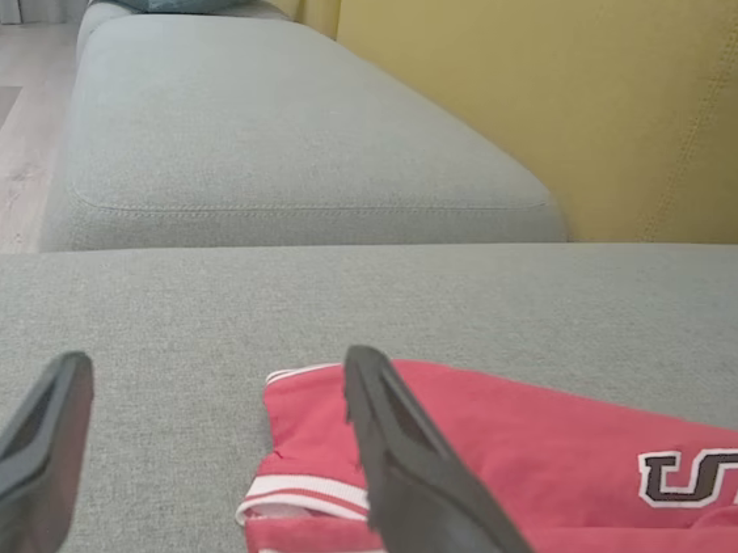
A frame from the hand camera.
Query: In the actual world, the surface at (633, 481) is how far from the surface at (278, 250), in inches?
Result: 11 in
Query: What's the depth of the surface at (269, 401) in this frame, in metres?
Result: 0.27 m
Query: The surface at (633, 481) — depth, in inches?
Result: 10 in
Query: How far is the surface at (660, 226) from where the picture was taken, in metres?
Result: 0.74 m
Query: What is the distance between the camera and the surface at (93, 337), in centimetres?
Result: 32 cm
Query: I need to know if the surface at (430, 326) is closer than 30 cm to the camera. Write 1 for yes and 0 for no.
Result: 0
